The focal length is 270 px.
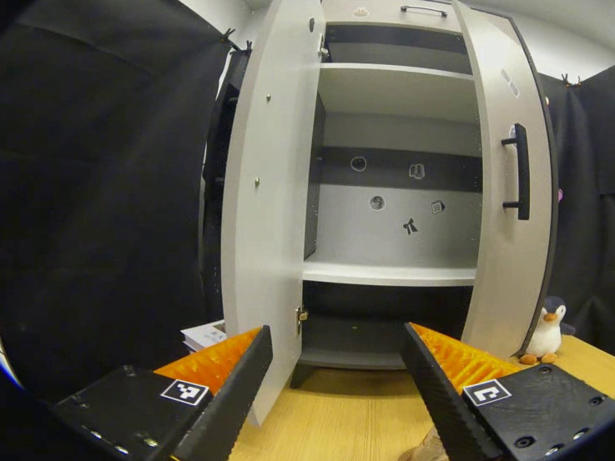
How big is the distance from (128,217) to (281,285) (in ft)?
2.185

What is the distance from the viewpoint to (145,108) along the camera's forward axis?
0.688 metres

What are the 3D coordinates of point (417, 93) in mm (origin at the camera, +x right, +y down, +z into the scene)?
(241, -349, 489)

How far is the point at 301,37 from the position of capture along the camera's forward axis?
0.291m

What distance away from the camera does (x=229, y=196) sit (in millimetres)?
207

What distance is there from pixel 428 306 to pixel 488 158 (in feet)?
1.765

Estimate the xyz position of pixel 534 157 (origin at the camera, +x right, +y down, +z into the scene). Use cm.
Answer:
(38.3, -13.4, 31.5)

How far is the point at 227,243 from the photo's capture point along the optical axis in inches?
8.28

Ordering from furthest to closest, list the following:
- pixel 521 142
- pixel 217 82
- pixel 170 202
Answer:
pixel 217 82
pixel 170 202
pixel 521 142

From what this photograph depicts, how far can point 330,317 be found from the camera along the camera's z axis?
0.688 meters

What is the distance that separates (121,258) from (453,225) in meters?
0.995

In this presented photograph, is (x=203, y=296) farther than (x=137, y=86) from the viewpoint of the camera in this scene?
Yes

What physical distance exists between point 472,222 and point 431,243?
0.142 m

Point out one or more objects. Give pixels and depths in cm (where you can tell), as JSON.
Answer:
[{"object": "wooden table", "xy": [340, 433]}, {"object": "grey cabinet", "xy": [390, 274], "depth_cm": 46.0}, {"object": "penguin plush", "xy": [545, 328]}, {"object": "black handle", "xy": [522, 170], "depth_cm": 28.3}]

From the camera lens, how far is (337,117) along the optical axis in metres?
0.673

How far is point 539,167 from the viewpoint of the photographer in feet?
1.049

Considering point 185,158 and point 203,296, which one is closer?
point 185,158

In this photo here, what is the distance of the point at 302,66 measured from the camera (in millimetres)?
323
